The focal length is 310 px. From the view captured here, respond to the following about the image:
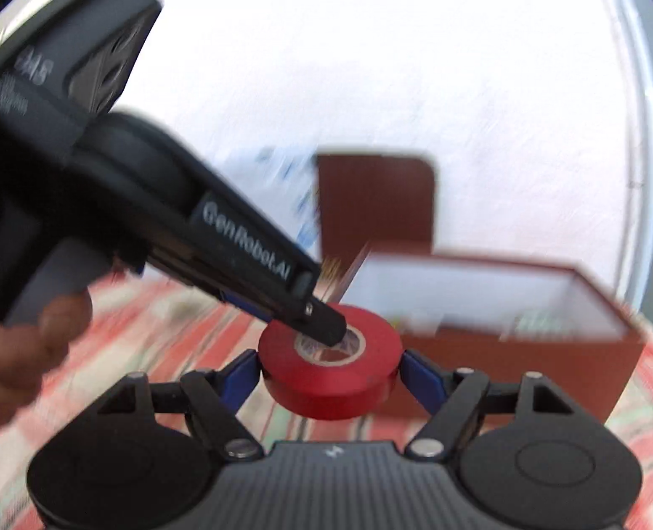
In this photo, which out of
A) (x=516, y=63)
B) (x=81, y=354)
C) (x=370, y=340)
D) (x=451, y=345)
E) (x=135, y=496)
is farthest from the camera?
(x=516, y=63)

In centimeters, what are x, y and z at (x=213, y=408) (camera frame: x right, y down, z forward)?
(-2.9, 3.6, 6.9)

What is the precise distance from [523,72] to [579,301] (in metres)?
0.444

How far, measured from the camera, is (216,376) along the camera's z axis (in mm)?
97

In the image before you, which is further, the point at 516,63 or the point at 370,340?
the point at 516,63

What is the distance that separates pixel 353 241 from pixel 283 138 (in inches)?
8.94

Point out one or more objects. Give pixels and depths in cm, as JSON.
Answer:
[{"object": "brown box", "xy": [537, 354], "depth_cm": 17.8}, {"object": "red tape roll", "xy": [330, 371], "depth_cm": 11.5}]

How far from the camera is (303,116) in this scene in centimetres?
51.9

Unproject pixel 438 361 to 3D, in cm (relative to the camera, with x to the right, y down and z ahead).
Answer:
(7.9, 6.8, 20.4)

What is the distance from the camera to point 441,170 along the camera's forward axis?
507mm

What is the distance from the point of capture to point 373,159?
505 millimetres

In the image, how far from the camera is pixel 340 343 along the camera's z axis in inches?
5.07

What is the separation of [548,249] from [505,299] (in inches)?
11.05

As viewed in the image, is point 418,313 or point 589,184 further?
point 589,184

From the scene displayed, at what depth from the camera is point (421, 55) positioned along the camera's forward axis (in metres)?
0.453

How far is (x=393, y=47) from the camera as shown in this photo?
45.7 cm

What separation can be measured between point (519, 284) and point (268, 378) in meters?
0.338

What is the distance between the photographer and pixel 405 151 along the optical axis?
0.508 meters
